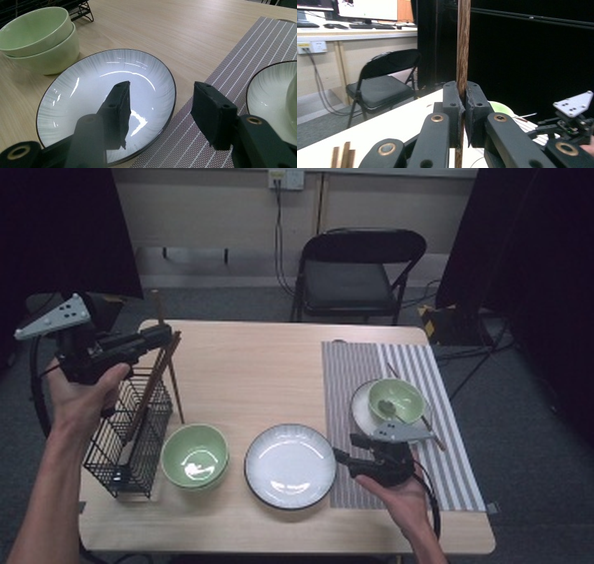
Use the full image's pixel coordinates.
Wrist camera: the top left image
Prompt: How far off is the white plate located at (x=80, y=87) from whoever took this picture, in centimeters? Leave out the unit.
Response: 24.2

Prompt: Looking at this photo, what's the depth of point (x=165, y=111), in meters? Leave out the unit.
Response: 0.178

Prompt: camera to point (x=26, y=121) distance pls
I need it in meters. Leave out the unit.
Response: 0.231

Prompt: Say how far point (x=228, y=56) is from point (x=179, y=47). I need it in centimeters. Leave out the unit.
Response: 9.2

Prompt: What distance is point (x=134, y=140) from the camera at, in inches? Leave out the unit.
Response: 6.8

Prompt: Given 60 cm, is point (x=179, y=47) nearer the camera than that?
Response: yes

